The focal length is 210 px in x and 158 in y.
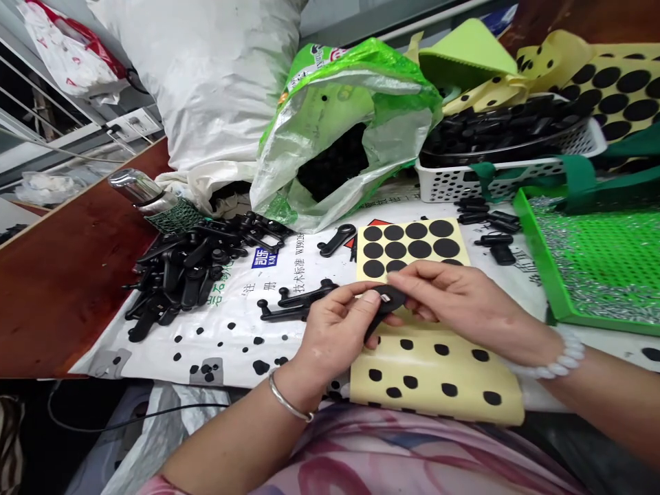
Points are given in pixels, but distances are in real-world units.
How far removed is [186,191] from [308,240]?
301 millimetres

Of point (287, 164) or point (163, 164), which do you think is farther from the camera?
point (163, 164)

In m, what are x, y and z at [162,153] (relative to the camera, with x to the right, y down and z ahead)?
(-0.447, -0.338, 0.496)

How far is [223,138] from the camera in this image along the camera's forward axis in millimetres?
422

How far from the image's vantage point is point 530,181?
35.5 cm

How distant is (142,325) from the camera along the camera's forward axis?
303 millimetres

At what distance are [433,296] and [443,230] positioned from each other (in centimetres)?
19.9

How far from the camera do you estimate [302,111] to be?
0.862 feet

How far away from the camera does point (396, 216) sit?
0.417m

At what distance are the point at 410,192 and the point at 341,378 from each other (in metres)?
0.424

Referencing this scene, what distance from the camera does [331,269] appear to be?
35.8 centimetres

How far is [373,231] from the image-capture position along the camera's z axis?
1.267 feet

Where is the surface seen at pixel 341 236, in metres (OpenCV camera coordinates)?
(0.017, -0.025, 0.395)

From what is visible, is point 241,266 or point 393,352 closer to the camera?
point 393,352

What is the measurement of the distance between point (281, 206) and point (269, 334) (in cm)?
27.6

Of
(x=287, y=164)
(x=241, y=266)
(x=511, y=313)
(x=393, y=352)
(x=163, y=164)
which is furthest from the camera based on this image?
(x=163, y=164)

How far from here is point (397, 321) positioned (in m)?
0.227

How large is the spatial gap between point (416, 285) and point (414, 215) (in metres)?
0.250

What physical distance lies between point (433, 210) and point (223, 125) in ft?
1.538

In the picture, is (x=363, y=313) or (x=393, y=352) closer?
(x=363, y=313)

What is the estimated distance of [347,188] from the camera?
37.2cm

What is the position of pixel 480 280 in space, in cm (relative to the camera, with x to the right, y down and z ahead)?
(11.4, 3.4, 19.1)

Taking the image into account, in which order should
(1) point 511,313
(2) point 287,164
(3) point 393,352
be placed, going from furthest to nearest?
(2) point 287,164 > (3) point 393,352 > (1) point 511,313
